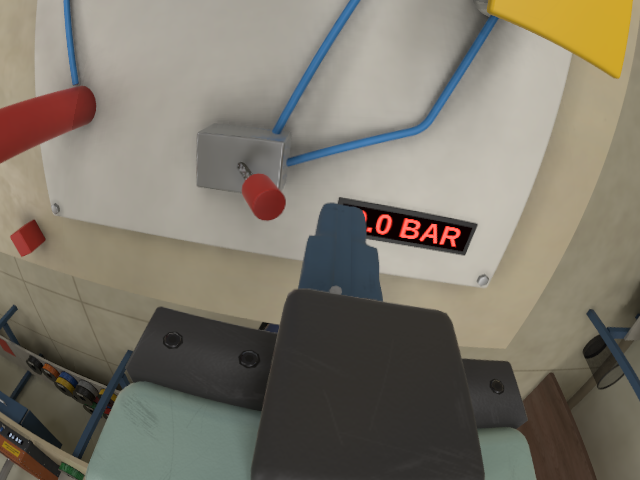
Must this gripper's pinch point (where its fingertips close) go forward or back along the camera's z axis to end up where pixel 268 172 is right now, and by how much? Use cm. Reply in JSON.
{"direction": "forward", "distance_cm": 4.8}

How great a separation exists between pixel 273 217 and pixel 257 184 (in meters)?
0.019

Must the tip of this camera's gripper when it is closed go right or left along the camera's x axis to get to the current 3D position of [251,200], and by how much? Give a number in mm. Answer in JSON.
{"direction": "left", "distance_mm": 43}

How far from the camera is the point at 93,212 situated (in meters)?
0.267

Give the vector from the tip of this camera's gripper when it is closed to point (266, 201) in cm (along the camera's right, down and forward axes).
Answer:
(-3.5, -1.4, 0.2)

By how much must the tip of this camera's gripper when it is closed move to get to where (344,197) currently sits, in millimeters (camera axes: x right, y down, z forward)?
(10, -27, 89)

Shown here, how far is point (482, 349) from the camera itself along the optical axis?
1569 millimetres

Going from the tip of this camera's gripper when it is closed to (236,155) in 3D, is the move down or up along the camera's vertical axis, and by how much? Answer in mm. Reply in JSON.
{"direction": "up", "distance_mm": 49}

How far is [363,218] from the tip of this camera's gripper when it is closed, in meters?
0.019

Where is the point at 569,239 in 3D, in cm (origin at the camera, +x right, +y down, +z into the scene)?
(25.7, -0.1, 26.9)

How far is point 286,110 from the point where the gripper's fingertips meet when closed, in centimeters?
9.6

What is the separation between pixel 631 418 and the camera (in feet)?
4.041

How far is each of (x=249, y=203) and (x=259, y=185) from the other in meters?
0.010

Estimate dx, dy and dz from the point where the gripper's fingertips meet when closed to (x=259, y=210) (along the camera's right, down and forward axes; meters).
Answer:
(-0.039, -0.009, 0.002)

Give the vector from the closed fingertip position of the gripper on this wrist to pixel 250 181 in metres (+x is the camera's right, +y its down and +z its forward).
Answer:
(-0.045, -0.026, 0.010)

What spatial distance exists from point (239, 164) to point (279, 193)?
57mm

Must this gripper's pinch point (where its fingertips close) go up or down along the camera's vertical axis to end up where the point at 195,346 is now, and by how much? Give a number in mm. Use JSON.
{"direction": "down", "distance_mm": 28}

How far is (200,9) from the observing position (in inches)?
7.00

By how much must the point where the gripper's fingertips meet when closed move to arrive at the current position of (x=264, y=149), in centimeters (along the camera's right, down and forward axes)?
(-4.4, -5.2, 4.1)

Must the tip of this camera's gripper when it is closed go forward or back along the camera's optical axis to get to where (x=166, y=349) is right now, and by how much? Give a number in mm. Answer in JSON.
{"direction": "back", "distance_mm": 95}
